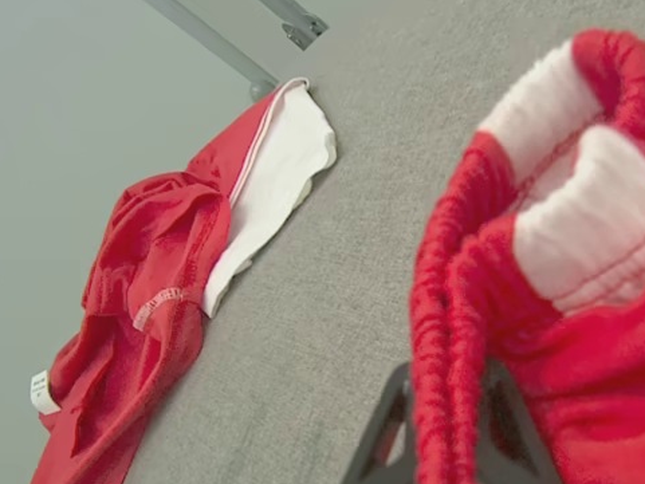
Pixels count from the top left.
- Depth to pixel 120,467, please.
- approximately 37.3 cm
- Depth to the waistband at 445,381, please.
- approximately 9.0 cm
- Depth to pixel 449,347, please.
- approximately 9.5 cm
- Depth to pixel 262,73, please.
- approximately 108.6 cm
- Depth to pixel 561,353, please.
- approximately 10.1 cm
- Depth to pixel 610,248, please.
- approximately 9.9 cm
